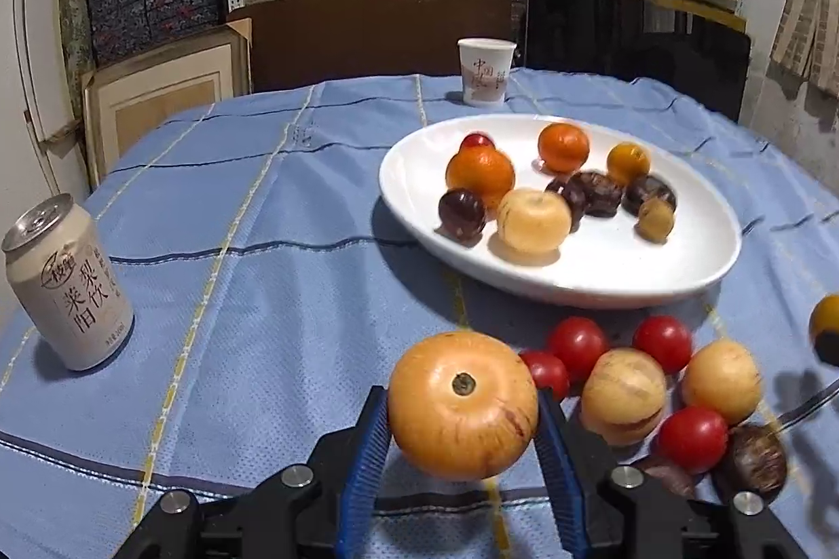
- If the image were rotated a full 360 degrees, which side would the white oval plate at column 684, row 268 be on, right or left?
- right
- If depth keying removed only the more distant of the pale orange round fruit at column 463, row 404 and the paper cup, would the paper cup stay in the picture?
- no
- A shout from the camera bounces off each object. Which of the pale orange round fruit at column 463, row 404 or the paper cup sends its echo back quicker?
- the pale orange round fruit
